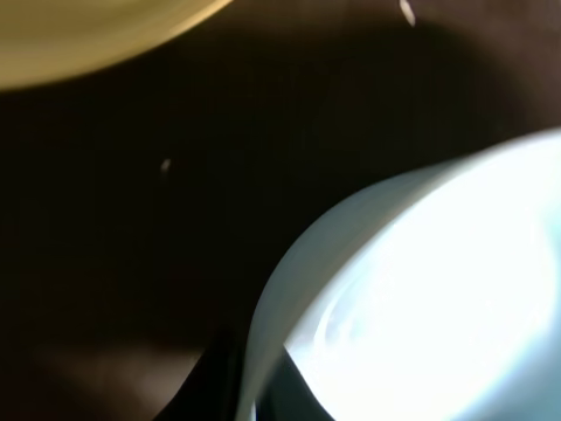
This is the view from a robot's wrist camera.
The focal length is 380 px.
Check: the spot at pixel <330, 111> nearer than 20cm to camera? yes
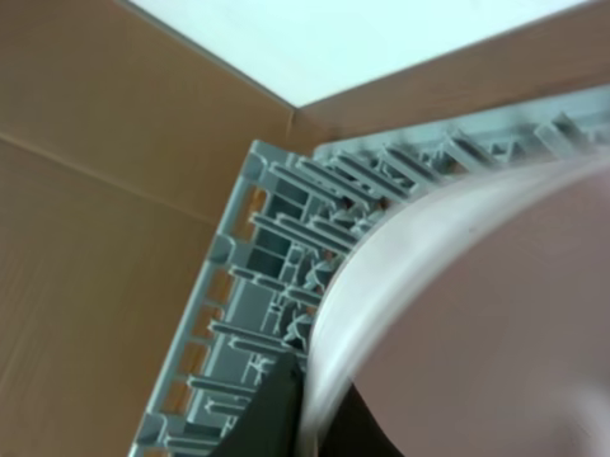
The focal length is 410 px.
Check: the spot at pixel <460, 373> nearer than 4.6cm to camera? no
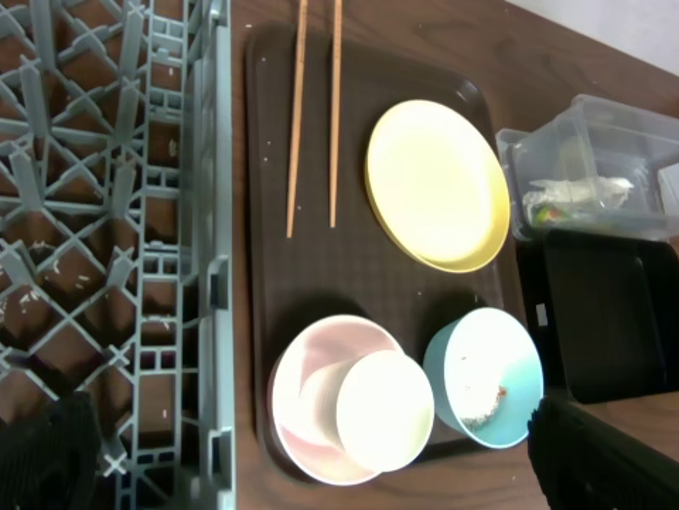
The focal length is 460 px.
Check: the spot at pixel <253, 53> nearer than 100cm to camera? yes
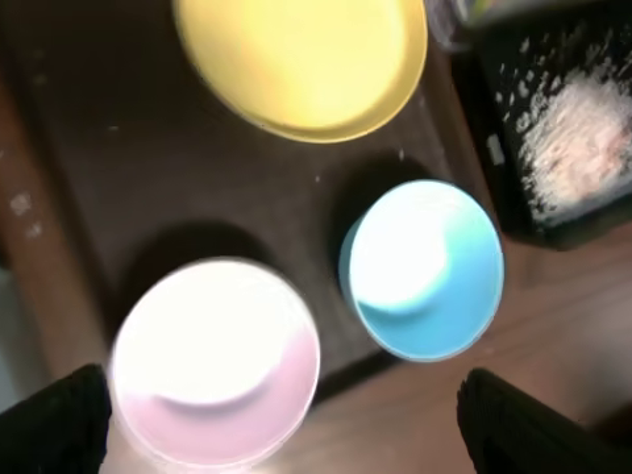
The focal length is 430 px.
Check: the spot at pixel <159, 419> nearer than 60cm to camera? yes
